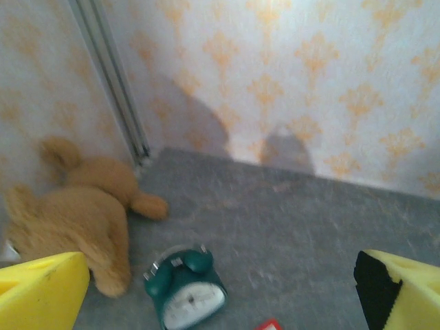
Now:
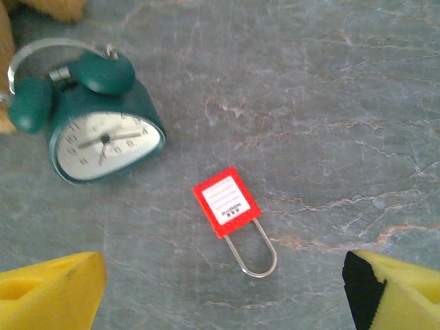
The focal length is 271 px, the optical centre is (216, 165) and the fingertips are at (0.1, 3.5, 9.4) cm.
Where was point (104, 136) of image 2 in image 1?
[191, 299]
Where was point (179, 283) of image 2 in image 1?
out of view
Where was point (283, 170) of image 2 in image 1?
[309, 321]
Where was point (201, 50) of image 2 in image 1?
[241, 235]
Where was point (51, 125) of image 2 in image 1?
[167, 293]
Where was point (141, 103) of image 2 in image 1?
[214, 275]
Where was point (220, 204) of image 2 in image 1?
out of view
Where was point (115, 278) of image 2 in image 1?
out of view
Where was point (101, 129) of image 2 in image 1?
[190, 294]
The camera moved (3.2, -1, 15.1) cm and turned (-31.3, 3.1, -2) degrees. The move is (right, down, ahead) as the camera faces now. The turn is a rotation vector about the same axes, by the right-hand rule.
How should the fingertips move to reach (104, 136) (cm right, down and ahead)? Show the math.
In image 1: (191, 299)
Lens distortion: small
Without the rotation = (191, 299) rotated by (31.3, -3.1, 2) degrees = (177, 141)
Disparity in x = 177 - 104 = 73 px
Pixels from centre = 177 - 216 = -39 px
Depth = (focal length * move right - pixels from centre * move ahead) / disparity = (271 * 3.2 - (-39) * 15.1) / 73 = (867.2 - (-588.9)) / 73 = 1456.1 / 73 = 19.9 cm
Right of the camera = (x - centre x) * depth / focal length = (104 - 216) * 19.9 / 271 = -8.2 cm
Down from the camera = (y - centre y) * depth / focal length = (136 - 165) * 19.9 / 271 = -2.1 cm
Offset = (right, down, depth) - fingertips = (-8.2, -2.1, 19.9) - (0.1, 3.5, 9.4) = (-8.3, -5.6, 10.5) cm
Would the fingertips close on that exact spot? no
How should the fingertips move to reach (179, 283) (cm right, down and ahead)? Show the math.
In image 1: out of view, so can't triangulate
Estimated depth ≈ 21.5 cm
Right of the camera = (x - centre x) * depth / focal length = (179 - 216) * 21.5 / 271 = -2.9 cm
Down from the camera = (y - centre y) * depth / focal length = (283 - 165) * 21.5 / 271 = 9.4 cm
Offset = (right, down, depth) - fingertips = (-2.9, 9.4, 21.5) - (0.1, 3.5, 9.4) = (-3.0, 5.9, 12.1) cm
Would the fingertips close on that exact spot? no
